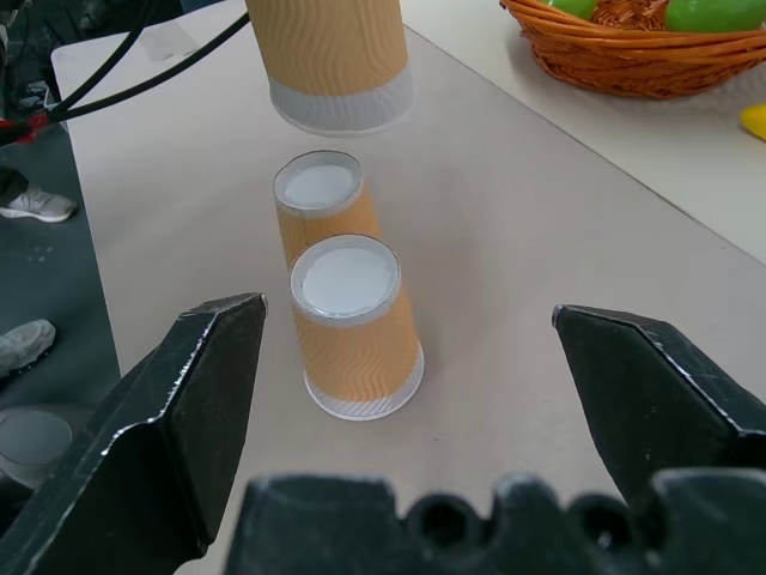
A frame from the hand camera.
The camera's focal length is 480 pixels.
Estimate depth: the cup at <357, 336>. I need it in inches. No need to be exact.
8

How wide should I open the fingers to get around the cup at <357, 336>, in inches? No need to be exact.
2

